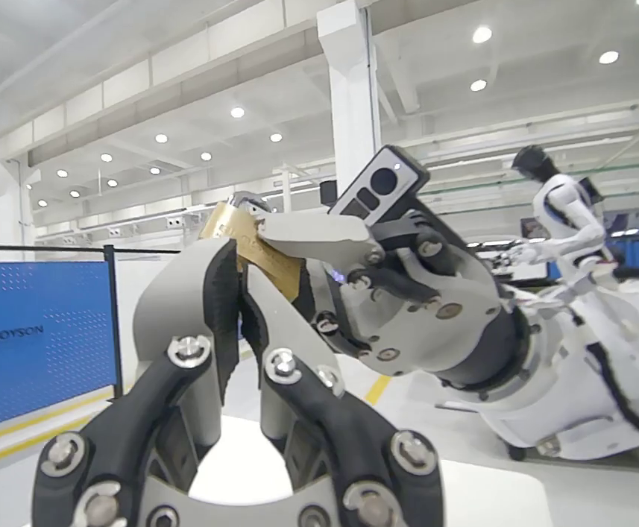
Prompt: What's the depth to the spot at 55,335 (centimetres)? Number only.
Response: 167

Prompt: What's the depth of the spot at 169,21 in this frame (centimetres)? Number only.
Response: 407

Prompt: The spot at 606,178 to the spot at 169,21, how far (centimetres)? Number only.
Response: 629

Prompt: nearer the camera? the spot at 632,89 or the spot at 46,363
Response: spot at 46,363

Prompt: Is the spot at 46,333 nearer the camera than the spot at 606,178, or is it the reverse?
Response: spot at 46,333

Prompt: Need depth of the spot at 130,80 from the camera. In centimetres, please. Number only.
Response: 429

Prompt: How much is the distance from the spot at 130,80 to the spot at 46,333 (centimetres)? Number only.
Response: 398

